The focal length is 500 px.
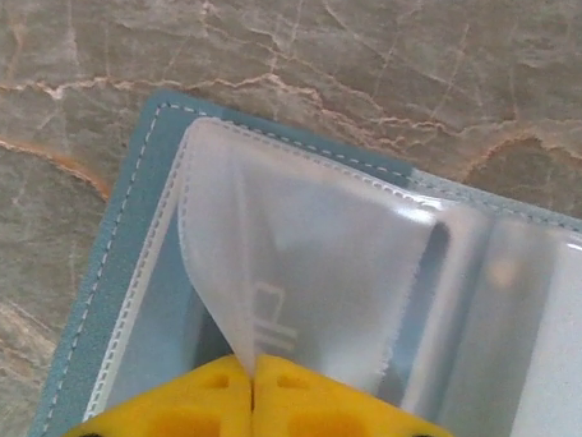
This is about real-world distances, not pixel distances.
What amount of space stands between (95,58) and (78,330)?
2.40 inches

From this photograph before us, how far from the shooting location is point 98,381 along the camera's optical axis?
4.11 inches

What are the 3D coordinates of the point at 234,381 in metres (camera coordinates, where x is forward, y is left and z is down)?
(0.081, 0.009, 0.026)

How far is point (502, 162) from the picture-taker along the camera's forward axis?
0.357 ft

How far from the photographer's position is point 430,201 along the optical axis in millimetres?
105

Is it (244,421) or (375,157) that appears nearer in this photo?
(244,421)

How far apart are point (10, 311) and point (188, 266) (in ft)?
0.134

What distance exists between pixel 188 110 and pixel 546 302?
0.276ft

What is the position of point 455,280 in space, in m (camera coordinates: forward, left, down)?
(0.103, -0.033, 0.012)

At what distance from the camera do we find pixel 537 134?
0.358ft

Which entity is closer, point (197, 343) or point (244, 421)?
point (244, 421)

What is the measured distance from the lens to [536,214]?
108mm

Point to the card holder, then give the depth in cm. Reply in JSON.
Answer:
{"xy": [354, 276], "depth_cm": 10.3}

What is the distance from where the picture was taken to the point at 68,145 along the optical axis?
0.108 meters

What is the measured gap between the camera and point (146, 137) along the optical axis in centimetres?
10.8

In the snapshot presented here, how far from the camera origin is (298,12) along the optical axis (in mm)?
111

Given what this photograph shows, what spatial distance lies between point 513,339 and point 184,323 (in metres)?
0.066

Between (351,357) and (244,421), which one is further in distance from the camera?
(351,357)
